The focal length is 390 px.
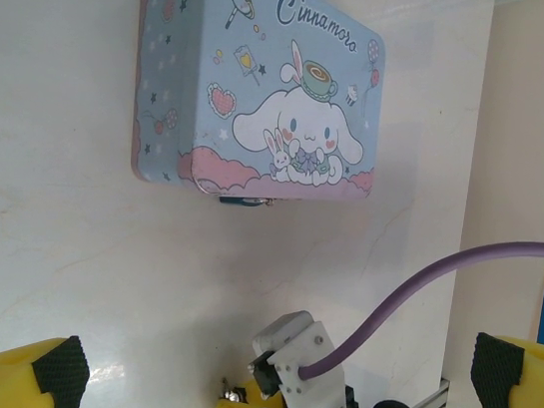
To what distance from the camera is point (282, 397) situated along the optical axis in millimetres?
301

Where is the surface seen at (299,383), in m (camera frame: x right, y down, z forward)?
(0.017, 0.110, 0.237)

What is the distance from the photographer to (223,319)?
32.1 centimetres

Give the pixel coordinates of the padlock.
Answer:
(245, 202)

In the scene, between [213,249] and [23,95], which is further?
[213,249]

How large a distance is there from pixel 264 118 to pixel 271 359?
0.145 m

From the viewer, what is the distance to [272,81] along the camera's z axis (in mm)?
231

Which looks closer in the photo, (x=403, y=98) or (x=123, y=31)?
(x=123, y=31)

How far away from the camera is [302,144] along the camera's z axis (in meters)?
0.256

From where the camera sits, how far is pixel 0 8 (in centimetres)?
19.6

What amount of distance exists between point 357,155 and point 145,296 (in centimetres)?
18.7

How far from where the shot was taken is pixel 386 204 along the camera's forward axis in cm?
48.9

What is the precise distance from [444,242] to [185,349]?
486 mm

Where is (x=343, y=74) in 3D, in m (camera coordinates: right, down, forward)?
(0.051, -0.091, 0.277)

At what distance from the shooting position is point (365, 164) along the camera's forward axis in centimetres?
31.0

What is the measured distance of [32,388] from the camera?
7.5 centimetres

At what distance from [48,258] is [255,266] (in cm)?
16.5

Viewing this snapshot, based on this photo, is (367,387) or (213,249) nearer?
(213,249)
